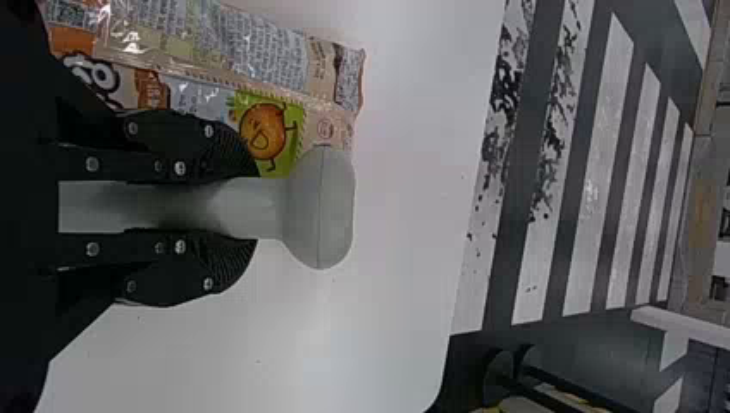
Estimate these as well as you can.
Input: what depth is point (627,36) at
A rough figure will do.
Output: 2.9 m
Input: Next, the distance between point (305,54) and point (641,382). A rough figure will do.
Output: 5.8 m
Input: Can you tell if point (641,382) is closer to the camera than point (713,369)?
Output: yes
Input: Next: point (305,54) or point (312,388), which is closer to the camera?
Output: point (305,54)
Input: camera to point (513,24) distance pls
A rough figure will do.
Output: 1.9 m
Input: camera to point (572,336) distance pls
A rough figure will do.
Output: 2.8 m
